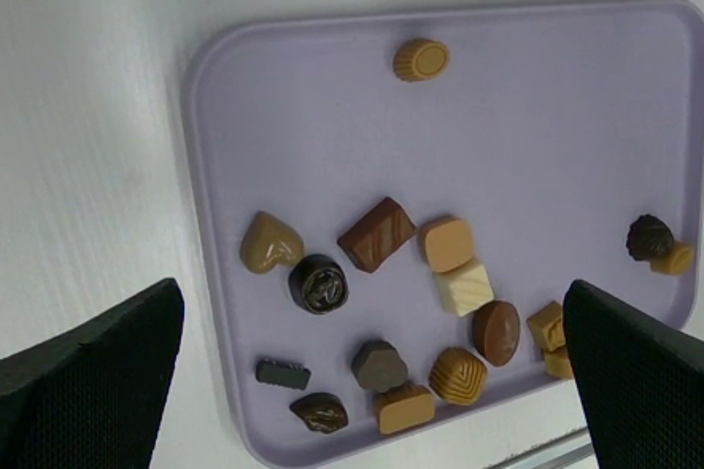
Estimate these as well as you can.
Compute the depth of the tray at <366, 441> in camera coordinates. Say it as you would aloud.
three hundred thirty-four millimetres
What left-right shift would put the TCP in line with the tray at <366, 441>? Say it as you would aloud.
seven millimetres to the left
